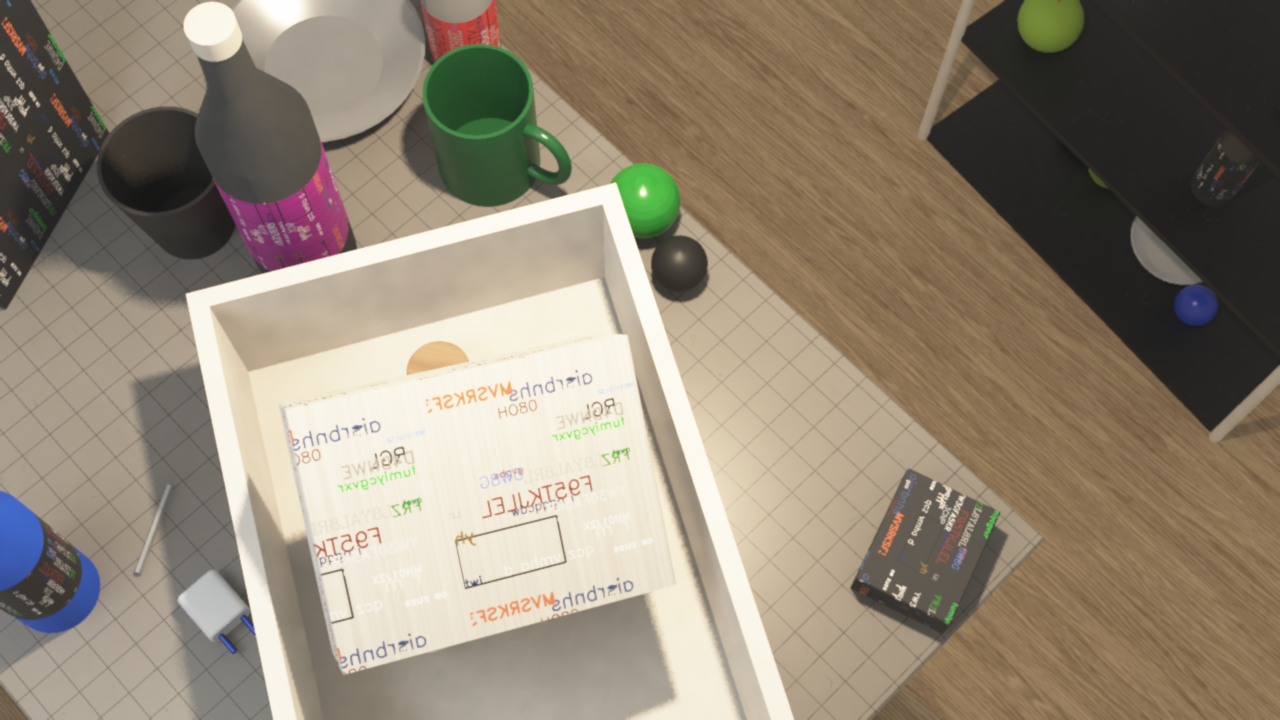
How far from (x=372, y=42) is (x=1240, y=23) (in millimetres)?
1033

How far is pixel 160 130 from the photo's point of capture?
1139 millimetres

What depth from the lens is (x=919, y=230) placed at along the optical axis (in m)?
2.23

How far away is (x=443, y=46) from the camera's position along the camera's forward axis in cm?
119.8

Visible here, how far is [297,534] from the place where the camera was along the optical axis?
1.10 meters

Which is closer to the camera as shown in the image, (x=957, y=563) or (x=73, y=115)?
(x=957, y=563)

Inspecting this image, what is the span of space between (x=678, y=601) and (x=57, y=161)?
567mm

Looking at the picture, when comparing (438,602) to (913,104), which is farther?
(913,104)

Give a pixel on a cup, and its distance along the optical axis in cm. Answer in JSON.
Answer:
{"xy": [164, 180], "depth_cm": 118.1}

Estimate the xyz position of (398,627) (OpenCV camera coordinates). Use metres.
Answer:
(-0.144, 0.160, 0.925)

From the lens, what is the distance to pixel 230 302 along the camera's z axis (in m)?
1.04

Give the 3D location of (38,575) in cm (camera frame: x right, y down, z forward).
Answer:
(-38.1, 13.6, 98.1)

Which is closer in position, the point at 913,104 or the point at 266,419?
the point at 266,419

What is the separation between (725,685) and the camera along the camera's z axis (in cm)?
105.8

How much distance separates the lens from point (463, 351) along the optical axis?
1.11 metres

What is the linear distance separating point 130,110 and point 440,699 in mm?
537

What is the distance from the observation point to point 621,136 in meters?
2.29

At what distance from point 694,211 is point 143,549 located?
50.26 inches

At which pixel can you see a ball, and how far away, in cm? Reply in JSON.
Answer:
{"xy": [679, 263], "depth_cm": 113.9}
